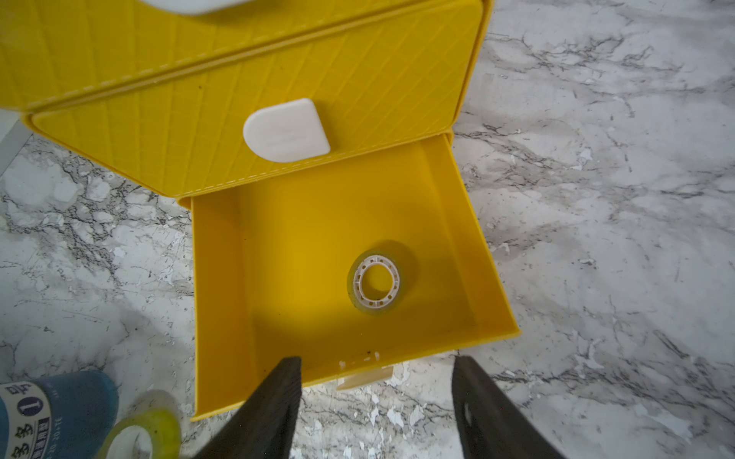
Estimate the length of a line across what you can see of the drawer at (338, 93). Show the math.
Actual span ≈ 18.2 cm
Edges: (95, 162), (471, 56)
Apparent span = √((471 - 95)² + (162 - 56)²) = 391 px
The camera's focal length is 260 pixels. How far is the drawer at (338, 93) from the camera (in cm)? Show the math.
Distance from the camera = focal length · actual span / apparent span = 260 · 18.2 / 391 = 12.1 cm
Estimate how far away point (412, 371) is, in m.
0.191
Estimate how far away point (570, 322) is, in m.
0.190
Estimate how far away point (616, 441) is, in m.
0.167
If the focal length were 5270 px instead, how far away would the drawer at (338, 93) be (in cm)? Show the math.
Distance from the camera = focal length · actual span / apparent span = 5270 · 18.2 / 391 = 245.3 cm
